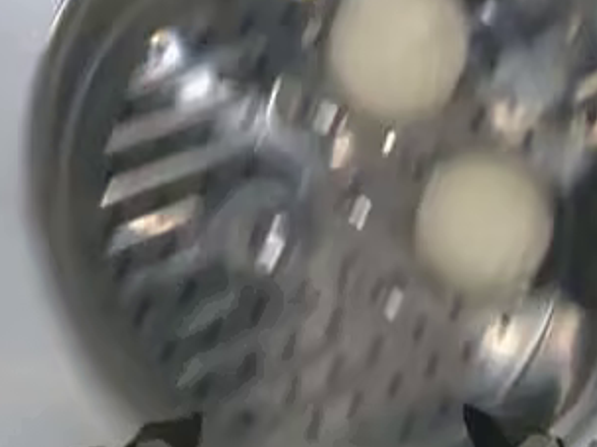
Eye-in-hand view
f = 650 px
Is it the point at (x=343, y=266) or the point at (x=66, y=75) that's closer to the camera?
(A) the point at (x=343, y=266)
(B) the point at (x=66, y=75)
(B)
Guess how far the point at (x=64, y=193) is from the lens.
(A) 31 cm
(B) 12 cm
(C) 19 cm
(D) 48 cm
(A)
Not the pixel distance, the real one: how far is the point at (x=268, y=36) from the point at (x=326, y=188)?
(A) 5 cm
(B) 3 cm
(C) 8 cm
(C)
